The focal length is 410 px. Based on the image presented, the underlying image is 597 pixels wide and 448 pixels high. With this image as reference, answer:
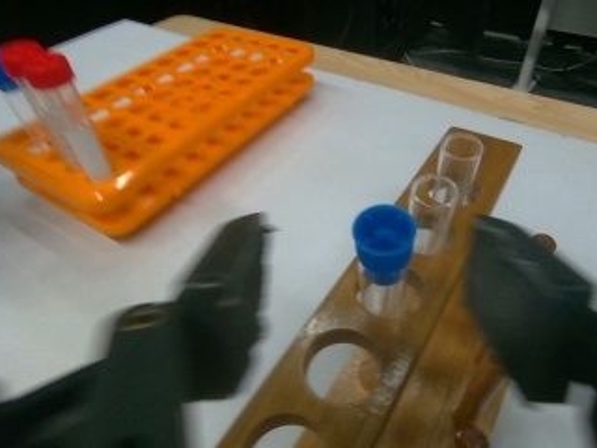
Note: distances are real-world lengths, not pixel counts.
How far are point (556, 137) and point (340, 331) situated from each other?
300 mm

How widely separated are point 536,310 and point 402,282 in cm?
5.0

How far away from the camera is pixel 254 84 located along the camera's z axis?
326 millimetres

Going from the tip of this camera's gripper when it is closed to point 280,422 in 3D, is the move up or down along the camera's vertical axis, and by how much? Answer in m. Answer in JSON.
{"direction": "down", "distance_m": 0.047}

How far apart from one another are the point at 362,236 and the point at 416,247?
43mm

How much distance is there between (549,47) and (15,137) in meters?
2.108

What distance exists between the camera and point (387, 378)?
4.41 inches

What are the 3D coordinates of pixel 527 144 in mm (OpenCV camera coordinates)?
(186, -64, 316)

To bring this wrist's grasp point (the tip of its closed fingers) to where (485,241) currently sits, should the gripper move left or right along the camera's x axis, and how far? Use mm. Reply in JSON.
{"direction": "right", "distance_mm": 23}

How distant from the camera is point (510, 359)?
7.5cm

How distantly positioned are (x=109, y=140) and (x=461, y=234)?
24.4 centimetres

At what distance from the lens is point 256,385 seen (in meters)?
0.203

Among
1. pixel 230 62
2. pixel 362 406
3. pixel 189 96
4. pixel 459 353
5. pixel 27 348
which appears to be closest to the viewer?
pixel 362 406

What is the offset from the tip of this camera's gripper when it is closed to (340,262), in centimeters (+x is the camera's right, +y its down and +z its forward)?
(1.0, 1.7, 14.0)

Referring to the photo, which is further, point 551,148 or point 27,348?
point 551,148

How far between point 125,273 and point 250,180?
0.366 feet

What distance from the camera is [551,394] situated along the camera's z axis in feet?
0.218

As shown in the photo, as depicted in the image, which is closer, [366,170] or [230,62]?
[366,170]

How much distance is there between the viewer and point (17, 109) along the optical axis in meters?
0.249

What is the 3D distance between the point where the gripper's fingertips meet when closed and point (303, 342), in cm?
3.5

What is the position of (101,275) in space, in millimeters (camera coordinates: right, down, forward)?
(-124, 33, 265)

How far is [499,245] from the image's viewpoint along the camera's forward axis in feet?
0.257

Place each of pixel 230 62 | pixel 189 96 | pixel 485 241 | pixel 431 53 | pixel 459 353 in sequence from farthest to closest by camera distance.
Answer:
1. pixel 431 53
2. pixel 230 62
3. pixel 189 96
4. pixel 459 353
5. pixel 485 241

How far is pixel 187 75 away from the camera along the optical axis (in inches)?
13.71

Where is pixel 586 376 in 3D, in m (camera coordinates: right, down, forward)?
(0.046, 0.024, 0.061)

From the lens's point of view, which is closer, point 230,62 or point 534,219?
point 534,219

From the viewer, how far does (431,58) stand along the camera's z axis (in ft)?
5.917
